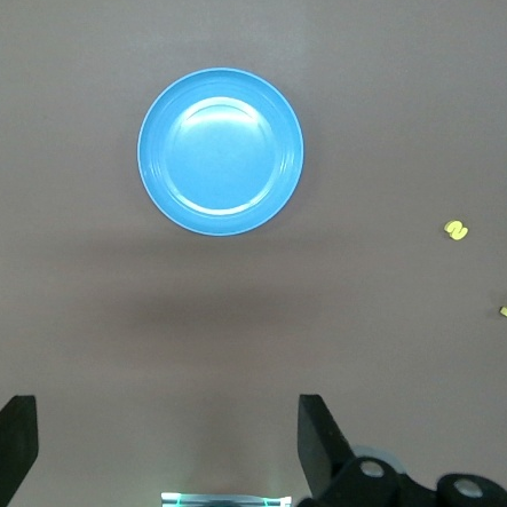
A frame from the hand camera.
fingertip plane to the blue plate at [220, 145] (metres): 0.393
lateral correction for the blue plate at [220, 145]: right
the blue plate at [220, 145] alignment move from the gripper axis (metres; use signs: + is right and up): [0.038, 0.140]
